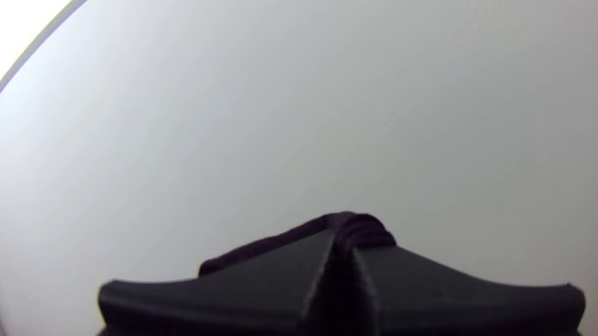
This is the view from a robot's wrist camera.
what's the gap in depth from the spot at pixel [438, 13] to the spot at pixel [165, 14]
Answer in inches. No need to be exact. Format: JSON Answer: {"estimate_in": 5}
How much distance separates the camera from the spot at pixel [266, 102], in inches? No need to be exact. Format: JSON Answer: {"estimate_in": 18}
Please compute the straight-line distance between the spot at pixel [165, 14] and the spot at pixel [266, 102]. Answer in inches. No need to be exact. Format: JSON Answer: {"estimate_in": 11}
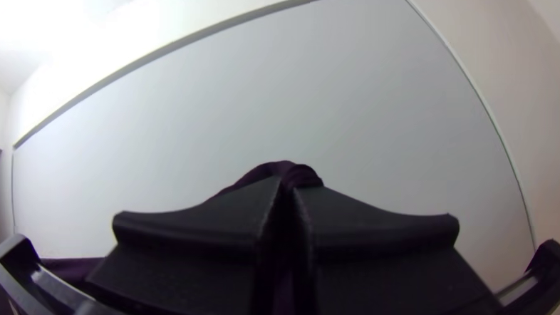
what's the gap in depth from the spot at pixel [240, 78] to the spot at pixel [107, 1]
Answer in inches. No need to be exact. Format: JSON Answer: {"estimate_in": 5}
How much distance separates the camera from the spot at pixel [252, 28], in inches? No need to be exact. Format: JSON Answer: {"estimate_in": 21}
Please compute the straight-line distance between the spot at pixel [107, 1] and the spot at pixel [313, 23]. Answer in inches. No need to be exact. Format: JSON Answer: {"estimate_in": 32}
